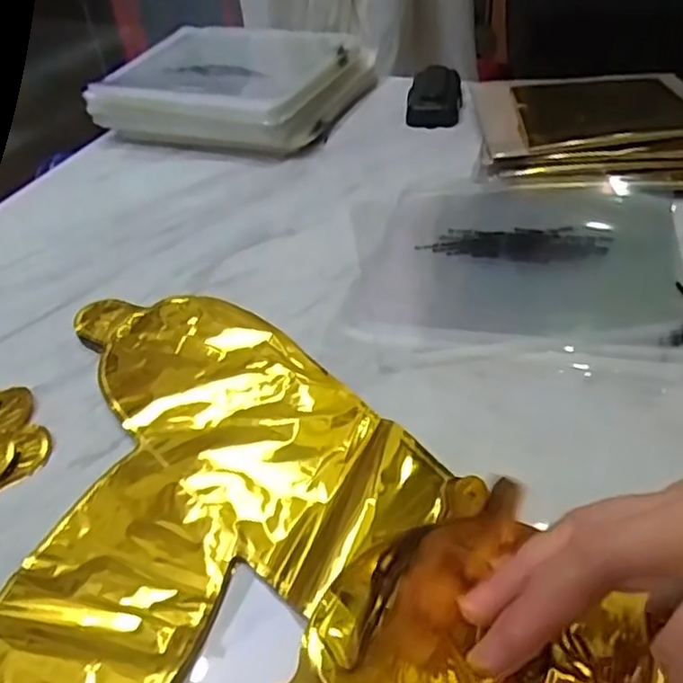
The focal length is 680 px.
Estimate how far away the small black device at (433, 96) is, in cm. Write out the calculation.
Opposite edges: (433, 64), (433, 128)
Real size ≈ 6.5 cm
Size in the image = 128 - 64 = 64 px
Distance = focal length * real size / size in the image = 680 * 6.5 / 64 = 69.1 cm
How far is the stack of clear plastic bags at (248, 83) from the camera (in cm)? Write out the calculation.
Opposite edges: (88, 85), (355, 101)
Real size ≈ 28.3 cm
Size in the image = sqrt((355 - 88)^2 + (101 - 85)^2) = 267 px
Distance = focal length * real size / size in the image = 680 * 28.3 / 267 = 72.1 cm
